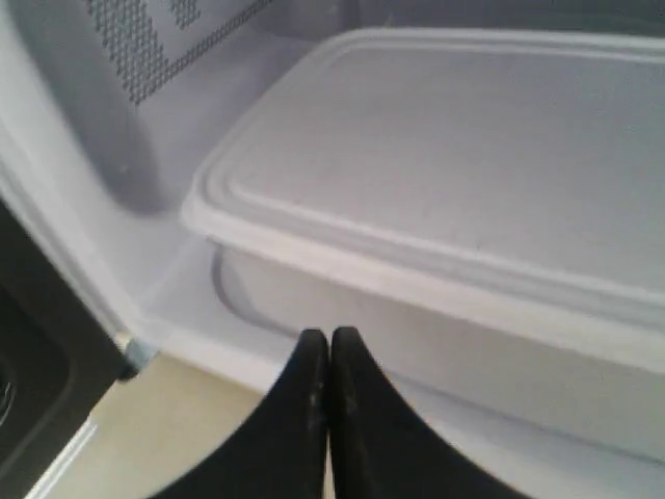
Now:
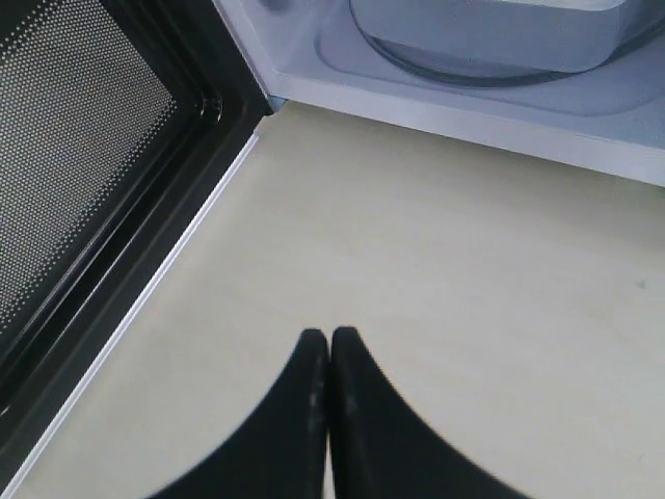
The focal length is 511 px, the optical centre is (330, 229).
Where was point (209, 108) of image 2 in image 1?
out of view
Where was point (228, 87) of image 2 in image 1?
[35, 340]
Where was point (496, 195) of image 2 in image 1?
out of view
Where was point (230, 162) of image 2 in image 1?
[34, 473]
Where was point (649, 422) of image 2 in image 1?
out of view
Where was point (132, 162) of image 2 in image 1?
out of view
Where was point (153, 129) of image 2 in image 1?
out of view
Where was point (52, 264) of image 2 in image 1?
out of view
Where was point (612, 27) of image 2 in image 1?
out of view
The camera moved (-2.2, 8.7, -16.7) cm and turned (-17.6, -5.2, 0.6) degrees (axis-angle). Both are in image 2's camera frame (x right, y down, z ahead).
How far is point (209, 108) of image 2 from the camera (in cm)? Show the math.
Same point in image 1: out of view, so can't triangulate
Estimated depth ≈ 39.9 cm
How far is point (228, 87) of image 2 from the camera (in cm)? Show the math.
Same point in image 1: (35, 340)
Lens distortion: small
Corrected for the turn = (35, 340) rotated by (17.6, 5.2, -0.6) degrees = (99, 182)
Parallax in x = 99 - 228 = -129 px
Pixels from centre = 99 - 330 = -231 px
Depth = (focal length * move right - pixels from centre * move ahead) / parallax = (511 * (-2.2) - (-231) * (-16.7)) / (-129) = (-1124.2 - 3857.7) / (-129) = -4981.9 / (-129) = 38.6 cm
